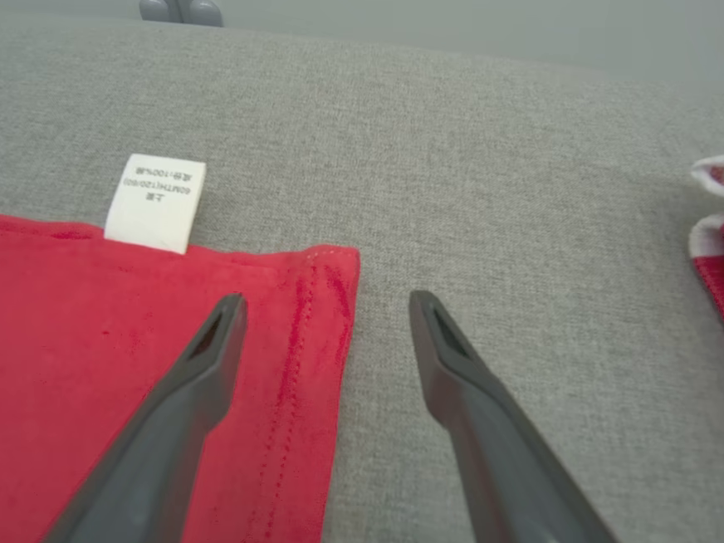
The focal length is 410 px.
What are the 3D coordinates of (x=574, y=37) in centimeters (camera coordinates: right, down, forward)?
(23.6, -26.0, 47.7)

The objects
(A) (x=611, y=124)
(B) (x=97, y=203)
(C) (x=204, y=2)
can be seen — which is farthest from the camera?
(C) (x=204, y=2)

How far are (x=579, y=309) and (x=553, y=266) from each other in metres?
0.02

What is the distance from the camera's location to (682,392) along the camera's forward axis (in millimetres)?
136

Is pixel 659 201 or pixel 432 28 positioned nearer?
pixel 659 201

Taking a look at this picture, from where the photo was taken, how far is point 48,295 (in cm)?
11.8

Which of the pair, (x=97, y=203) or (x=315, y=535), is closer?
(x=315, y=535)

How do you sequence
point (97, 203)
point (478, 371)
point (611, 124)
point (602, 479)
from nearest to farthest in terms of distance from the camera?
point (478, 371) → point (602, 479) → point (97, 203) → point (611, 124)

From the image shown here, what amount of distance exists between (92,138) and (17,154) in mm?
30

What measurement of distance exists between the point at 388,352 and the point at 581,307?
7.0cm

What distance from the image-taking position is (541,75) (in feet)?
0.75

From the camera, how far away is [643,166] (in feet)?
0.64

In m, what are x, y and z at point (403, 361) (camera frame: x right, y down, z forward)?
(0.012, 0.027, 0.127)

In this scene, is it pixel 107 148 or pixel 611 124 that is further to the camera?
pixel 611 124

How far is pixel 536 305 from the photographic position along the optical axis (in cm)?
14.5

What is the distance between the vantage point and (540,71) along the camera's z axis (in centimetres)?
23.2

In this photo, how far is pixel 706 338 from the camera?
14.8 centimetres

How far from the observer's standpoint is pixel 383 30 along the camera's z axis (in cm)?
48.6

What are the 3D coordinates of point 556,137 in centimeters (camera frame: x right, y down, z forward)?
(8.9, -6.2, 19.8)

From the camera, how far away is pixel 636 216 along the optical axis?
0.574ft

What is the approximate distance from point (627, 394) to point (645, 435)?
12mm

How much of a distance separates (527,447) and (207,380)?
0.06 m

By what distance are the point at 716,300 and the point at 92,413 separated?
205mm
